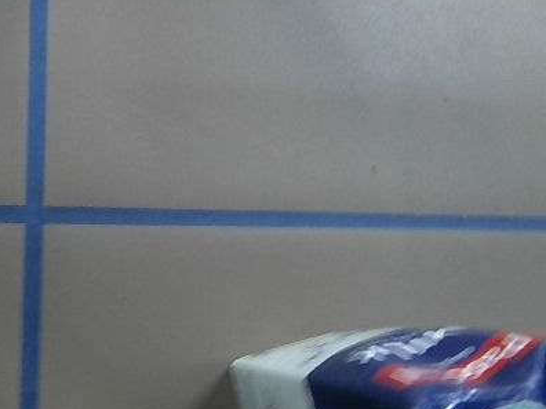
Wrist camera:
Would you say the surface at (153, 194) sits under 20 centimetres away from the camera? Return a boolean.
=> false
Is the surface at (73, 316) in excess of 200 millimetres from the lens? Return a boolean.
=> true
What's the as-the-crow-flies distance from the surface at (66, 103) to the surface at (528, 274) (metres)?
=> The distance is about 0.310 metres.
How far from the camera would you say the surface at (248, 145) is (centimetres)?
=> 38.5 centimetres from the camera.
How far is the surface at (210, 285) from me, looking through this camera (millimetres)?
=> The depth is 364 millimetres.
